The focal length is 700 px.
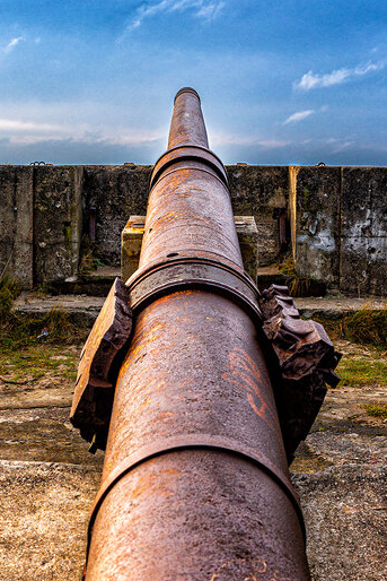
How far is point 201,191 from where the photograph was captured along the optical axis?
3.28 meters

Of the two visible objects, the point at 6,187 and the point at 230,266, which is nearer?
the point at 230,266

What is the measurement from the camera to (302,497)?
2.88 m

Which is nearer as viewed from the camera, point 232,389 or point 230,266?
point 232,389

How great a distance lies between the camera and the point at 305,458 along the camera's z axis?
367cm

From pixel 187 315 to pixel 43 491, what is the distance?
4.04 feet

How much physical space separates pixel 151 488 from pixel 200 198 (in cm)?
193

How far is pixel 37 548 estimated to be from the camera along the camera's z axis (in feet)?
8.04

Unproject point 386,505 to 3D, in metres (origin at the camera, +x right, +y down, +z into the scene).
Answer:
(0.78, 0.87, 2.85)

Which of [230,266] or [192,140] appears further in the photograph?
[192,140]

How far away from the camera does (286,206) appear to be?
335 inches

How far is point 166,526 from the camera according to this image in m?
1.32

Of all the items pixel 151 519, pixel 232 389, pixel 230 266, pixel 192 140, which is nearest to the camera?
pixel 151 519

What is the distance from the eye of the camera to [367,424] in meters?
4.53

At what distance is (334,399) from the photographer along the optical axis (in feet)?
17.1

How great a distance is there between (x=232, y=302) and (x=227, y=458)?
829mm

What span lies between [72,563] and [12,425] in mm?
2203

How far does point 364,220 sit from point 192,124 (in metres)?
4.13

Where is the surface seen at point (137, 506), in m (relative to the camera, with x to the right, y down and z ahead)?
(-0.12, 0.45, 1.42)

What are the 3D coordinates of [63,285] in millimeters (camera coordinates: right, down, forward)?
(-1496, -59, 7949)

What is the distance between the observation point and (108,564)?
133cm

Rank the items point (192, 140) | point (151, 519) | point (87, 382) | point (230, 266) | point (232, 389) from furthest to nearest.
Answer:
point (192, 140), point (230, 266), point (87, 382), point (232, 389), point (151, 519)

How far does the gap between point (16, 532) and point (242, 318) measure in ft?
3.92
